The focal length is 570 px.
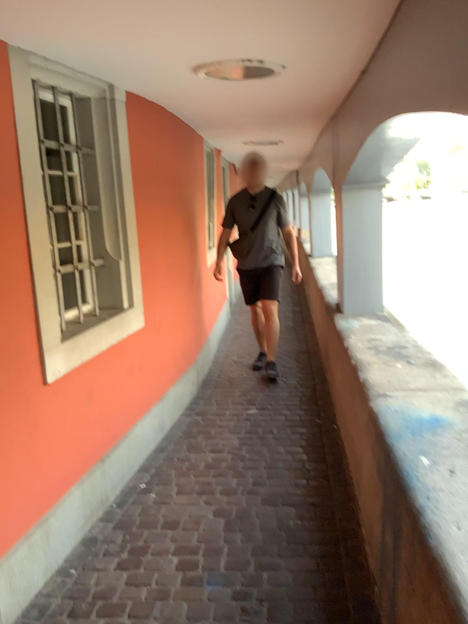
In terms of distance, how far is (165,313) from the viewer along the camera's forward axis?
364cm

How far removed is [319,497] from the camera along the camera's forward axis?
8.89ft

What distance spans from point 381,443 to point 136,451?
5.06ft

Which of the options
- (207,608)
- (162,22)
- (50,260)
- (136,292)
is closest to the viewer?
(162,22)

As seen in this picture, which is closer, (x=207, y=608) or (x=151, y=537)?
(x=207, y=608)

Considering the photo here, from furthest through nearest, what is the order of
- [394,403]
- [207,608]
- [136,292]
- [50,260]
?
[136,292] > [50,260] > [394,403] > [207,608]

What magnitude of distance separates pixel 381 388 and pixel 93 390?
1.30 m

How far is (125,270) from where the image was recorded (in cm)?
304

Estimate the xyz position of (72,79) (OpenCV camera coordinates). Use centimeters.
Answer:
(-70, -101, 250)

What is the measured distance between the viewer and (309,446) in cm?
326

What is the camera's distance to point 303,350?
4.92 m

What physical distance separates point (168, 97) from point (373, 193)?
4.74 feet

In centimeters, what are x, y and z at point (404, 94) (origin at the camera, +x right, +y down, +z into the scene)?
(47, -60, 158)

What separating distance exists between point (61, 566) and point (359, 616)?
1185mm

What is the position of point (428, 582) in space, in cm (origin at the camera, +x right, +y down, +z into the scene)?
(44, 61, 126)

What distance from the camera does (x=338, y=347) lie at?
336 centimetres

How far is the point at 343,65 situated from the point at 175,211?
1.77 meters

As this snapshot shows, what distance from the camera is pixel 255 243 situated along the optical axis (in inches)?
177

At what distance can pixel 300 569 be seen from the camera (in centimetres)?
219

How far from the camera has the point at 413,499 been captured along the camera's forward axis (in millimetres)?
1488

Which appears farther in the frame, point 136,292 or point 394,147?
point 136,292

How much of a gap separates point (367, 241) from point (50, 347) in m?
2.29

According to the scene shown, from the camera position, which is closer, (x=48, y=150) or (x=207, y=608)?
(x=207, y=608)
